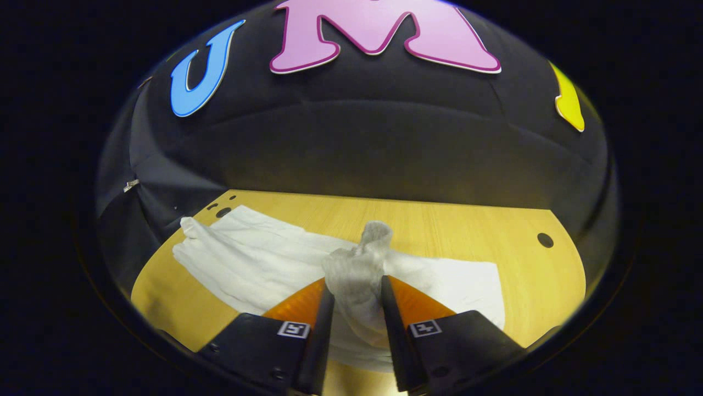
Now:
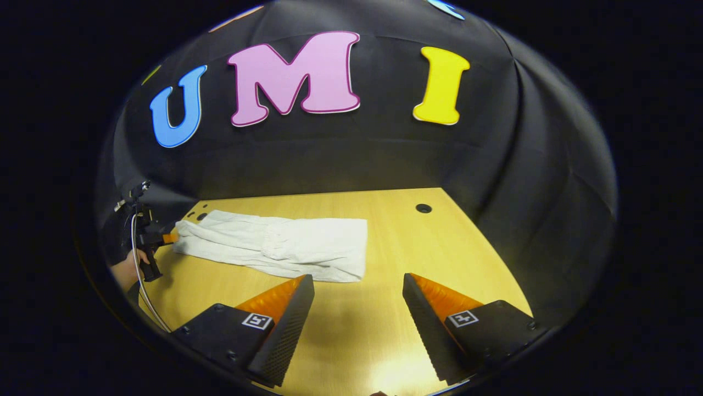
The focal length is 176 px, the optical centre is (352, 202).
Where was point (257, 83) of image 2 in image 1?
[321, 16]
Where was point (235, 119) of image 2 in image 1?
[277, 62]
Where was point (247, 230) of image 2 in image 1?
[279, 252]
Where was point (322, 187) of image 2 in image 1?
[415, 192]
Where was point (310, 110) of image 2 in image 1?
[422, 54]
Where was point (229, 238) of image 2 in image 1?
[245, 262]
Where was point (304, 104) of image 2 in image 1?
[410, 45]
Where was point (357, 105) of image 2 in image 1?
[497, 69]
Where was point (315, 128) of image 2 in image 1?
[428, 87]
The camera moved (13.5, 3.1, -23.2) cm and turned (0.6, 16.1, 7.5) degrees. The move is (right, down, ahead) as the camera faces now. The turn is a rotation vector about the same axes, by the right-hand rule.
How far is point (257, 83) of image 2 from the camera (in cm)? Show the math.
Same point in image 1: (321, 16)
Lens distortion: too large to triangulate
Estimated depth ~ 31.0 cm
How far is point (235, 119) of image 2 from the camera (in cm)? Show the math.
Same point in image 1: (277, 62)
Lens distortion: too large to triangulate
Estimated depth ~ 37.3 cm
